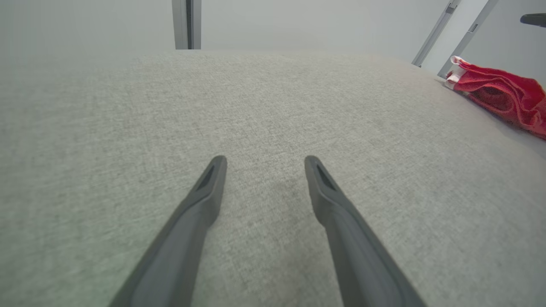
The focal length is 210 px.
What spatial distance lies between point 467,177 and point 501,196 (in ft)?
0.09

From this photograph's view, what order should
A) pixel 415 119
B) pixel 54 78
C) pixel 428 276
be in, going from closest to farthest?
pixel 428 276
pixel 54 78
pixel 415 119

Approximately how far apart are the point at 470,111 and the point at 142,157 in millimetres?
343

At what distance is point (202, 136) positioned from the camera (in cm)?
12.7

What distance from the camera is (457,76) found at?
31.6cm

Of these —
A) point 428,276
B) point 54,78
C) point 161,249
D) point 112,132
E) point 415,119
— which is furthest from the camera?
point 415,119

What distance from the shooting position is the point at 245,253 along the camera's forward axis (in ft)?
0.28

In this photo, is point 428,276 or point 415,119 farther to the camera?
point 415,119

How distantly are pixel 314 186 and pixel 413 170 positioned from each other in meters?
0.10

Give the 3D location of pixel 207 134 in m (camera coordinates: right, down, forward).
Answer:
(-0.039, -0.009, 0.129)

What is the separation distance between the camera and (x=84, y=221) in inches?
3.19

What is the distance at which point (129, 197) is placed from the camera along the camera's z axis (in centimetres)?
9.1

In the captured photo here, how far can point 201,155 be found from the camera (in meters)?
0.12

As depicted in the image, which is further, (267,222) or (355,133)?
(355,133)

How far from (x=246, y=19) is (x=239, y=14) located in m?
0.02

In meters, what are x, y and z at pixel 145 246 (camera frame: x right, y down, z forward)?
(-0.049, 0.038, 0.079)

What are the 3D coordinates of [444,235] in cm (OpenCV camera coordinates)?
(9.4, 4.8, 11.0)

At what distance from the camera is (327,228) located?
0.08 metres

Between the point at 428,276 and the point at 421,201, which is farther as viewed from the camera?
the point at 421,201

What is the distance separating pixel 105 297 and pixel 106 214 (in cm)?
3.2

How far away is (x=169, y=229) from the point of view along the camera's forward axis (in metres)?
0.07

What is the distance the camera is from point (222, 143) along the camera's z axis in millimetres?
125

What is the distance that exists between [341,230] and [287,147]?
0.07 metres
